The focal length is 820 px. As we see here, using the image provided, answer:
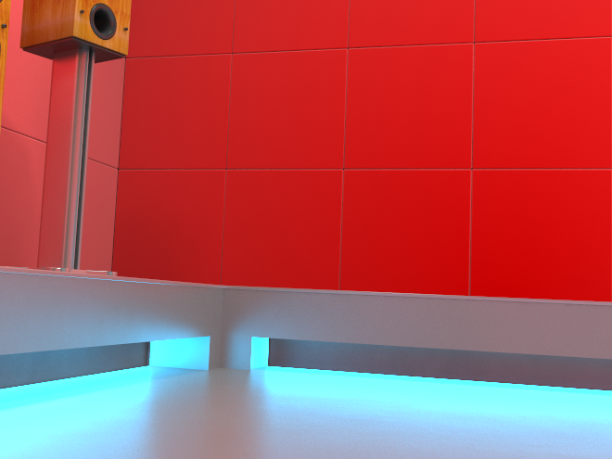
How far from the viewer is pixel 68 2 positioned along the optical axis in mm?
2179

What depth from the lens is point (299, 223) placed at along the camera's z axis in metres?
3.34

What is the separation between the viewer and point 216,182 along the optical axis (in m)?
3.44

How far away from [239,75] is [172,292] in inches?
60.8

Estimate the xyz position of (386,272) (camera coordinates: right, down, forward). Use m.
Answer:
(0.31, 0.17, 3.24)

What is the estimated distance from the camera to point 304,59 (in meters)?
3.40

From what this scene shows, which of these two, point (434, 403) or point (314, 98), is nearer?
point (434, 403)

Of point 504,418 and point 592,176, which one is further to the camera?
point 592,176

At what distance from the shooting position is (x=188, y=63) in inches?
139

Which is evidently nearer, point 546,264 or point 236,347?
point 236,347

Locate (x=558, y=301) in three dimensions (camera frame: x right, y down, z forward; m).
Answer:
(0.69, 0.20, 2.32)

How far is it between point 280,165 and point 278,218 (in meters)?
0.22

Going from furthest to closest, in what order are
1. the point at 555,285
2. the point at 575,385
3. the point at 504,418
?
1. the point at 555,285
2. the point at 575,385
3. the point at 504,418

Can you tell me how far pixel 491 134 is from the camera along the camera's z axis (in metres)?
3.20

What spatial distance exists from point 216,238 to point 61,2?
1.42m

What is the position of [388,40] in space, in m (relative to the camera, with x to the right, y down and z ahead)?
(0.33, -0.76, 3.33)

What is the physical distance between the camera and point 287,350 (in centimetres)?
269

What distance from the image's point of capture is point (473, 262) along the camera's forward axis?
3.17m

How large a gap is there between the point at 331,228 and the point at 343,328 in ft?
2.97

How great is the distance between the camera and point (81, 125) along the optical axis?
2230 millimetres

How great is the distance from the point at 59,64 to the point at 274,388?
1.09 metres

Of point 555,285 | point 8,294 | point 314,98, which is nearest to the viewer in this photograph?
point 8,294

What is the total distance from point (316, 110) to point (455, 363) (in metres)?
1.27
